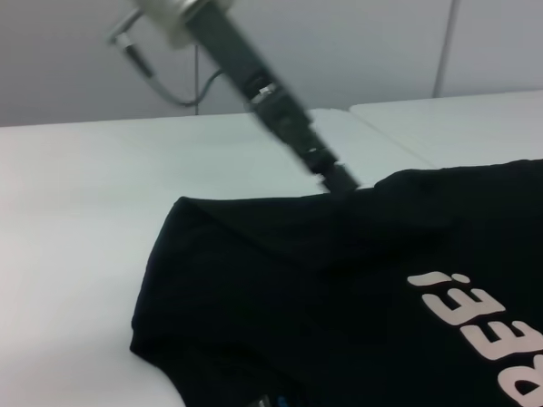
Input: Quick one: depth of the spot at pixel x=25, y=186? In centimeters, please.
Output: 55
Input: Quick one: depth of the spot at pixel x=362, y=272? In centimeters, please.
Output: 44
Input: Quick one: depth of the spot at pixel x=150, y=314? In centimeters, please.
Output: 37
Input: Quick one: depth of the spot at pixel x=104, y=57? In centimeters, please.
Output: 81
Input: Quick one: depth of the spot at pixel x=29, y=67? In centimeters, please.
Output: 79
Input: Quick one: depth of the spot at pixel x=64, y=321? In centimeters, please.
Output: 37
